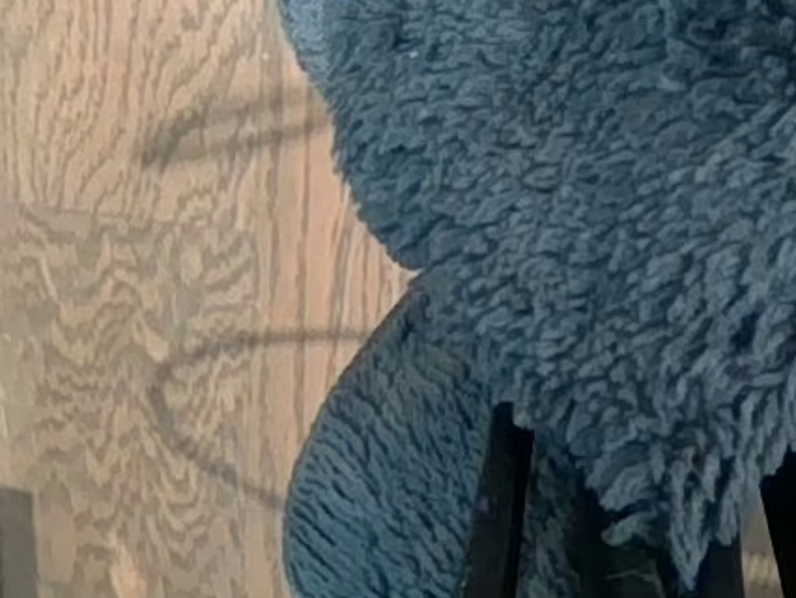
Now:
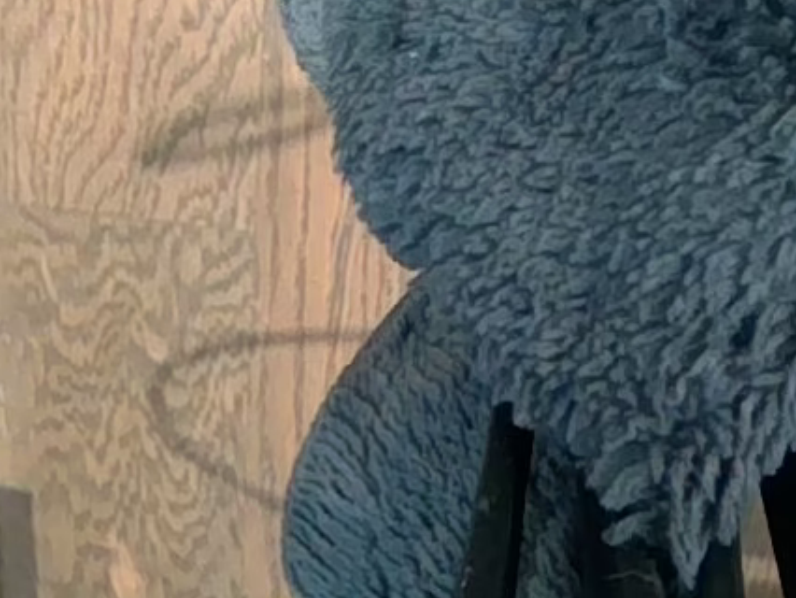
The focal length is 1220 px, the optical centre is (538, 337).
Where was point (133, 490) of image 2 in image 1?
[134, 490]
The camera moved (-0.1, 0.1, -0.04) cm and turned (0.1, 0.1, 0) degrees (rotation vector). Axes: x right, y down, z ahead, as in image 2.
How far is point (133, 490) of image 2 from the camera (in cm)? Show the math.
Match in image 1: (134, 490)
Lens distortion: small
Without the rotation = (134, 490) rotated by (-0.1, -0.1, 0) degrees = (132, 492)
Parallax in y = 492 − 490 = 2 px, too small to triangulate
Estimated depth ≈ 57.8 cm
